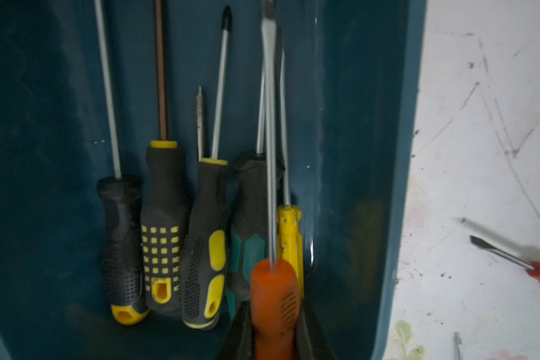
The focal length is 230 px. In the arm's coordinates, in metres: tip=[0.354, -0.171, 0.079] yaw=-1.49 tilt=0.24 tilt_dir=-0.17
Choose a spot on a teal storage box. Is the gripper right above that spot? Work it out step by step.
Teal storage box: pixel (34, 153)
Spot straight below the gripper: (273, 313)
Error right in the image ≈ -0.108 m
Error up in the image ≈ 0.061 m
Image right, in the arm's axes = (cos(yaw), sin(yaw)) = (cos(-1.49), sin(-1.49)) = (0.081, -0.997)
Image up, in the arm's axes = (-sin(yaw), cos(yaw)) = (0.997, 0.081)
Move = error right × image right + error up × image up = -0.108 × (0.081, -0.997) + 0.061 × (0.997, 0.081) = (0.052, 0.113) m
Target = tip + move = (0.354, -0.171) + (0.052, 0.113) = (0.406, -0.058) m
Distance to move = √(0.052² + 0.113²) = 0.124 m
Lined up (within 0.02 m)? 0.124 ≥ 0.02, so no
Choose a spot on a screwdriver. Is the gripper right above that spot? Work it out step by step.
Screwdriver: pixel (119, 189)
Spot straight below the gripper: (273, 313)
Error right in the image ≈ -0.081 m
Error up in the image ≈ 0.041 m
Image right, in the arm's axes = (cos(yaw), sin(yaw)) = (cos(-1.49), sin(-1.49)) = (0.081, -0.997)
Image up, in the arm's axes = (-sin(yaw), cos(yaw)) = (0.997, 0.081)
Move = error right × image right + error up × image up = -0.081 × (0.081, -0.997) + 0.041 × (0.997, 0.081) = (0.034, 0.084) m
Target = tip + move = (0.354, -0.171) + (0.034, 0.084) = (0.388, -0.087) m
Distance to move = √(0.034² + 0.084²) = 0.091 m
Lined up (within 0.02 m)? 0.091 ≥ 0.02, so no
